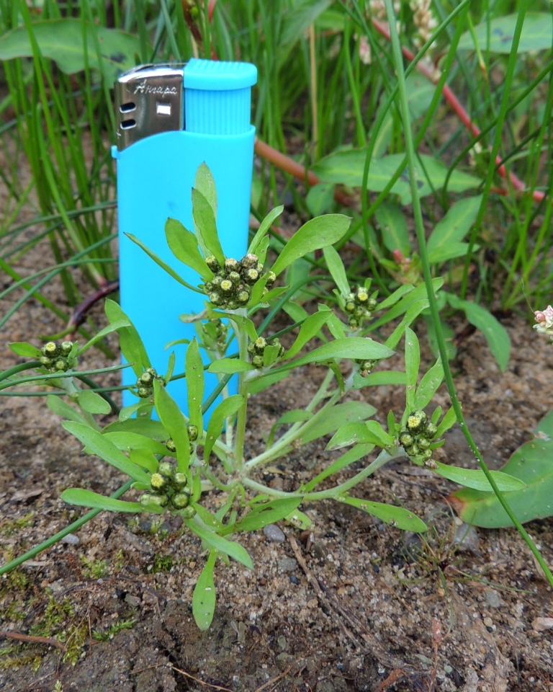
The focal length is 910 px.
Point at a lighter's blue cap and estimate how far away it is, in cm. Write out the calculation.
Location: (218, 96)
Edge pixels: (214, 134), (222, 62)
Size in the image = √((222 − 214)² + (134 − 62)²) = 72 px
True size ≈ 1.6 cm
Distance from the camera = focal length × true size / size in the image = 910 × 1.6 / 72 = 20.2 cm
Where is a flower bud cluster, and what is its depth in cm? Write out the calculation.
Location: (234, 280)
Edge pixels: (207, 293), (262, 267)
Size in the image = √((262 − 207)² + (293 − 267)²) = 61 px
True size ≈ 1.2 cm
Distance from the camera = focal length × true size / size in the image = 910 × 1.2 / 61 = 17.9 cm
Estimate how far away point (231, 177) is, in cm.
20.7
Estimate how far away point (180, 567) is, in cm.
19.6
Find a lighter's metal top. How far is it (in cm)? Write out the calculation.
Location: (148, 102)
Edge pixels: (117, 148), (181, 64)
Size in the image = √((181 − 117)² + (148 − 64)²) = 106 px
True size ≈ 2.3 cm
Distance from the camera = focal length × true size / size in the image = 910 × 2.3 / 106 = 19.7 cm
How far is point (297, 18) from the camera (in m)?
0.26
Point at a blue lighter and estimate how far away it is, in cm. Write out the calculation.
Location: (164, 189)
Edge pixels: (135, 402), (196, 59)
Size in the image = √((196 − 135)² + (402 − 59)²) = 348 px
True size ≈ 7.8 cm
Distance from the camera = focal length × true size / size in the image = 910 × 7.8 / 348 = 20.4 cm
